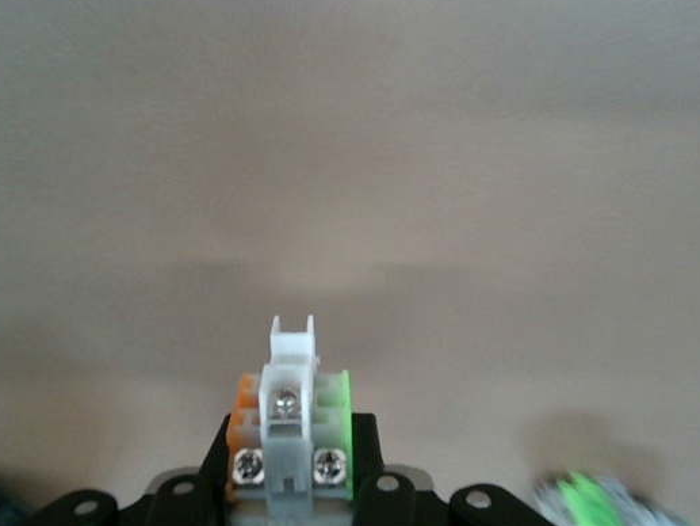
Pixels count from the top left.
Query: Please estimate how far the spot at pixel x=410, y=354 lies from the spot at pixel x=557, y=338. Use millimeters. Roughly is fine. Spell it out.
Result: fifty-seven millimetres
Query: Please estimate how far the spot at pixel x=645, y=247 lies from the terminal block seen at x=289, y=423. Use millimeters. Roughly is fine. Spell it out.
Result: one hundred forty-one millimetres
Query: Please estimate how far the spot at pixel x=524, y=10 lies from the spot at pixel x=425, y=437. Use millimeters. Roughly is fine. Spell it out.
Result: one hundred sixty-nine millimetres
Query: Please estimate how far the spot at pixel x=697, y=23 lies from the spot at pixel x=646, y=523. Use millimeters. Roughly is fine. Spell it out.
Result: two hundred two millimetres
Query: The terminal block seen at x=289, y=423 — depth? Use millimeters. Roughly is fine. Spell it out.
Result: one hundred twenty-one millimetres
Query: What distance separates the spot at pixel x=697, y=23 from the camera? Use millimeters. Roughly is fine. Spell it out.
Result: one hundred forty-nine millimetres
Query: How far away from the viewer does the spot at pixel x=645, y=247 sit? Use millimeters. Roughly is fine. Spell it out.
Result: one hundred eighty-seven millimetres
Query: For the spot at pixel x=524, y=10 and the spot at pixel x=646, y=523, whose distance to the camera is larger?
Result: the spot at pixel x=646, y=523
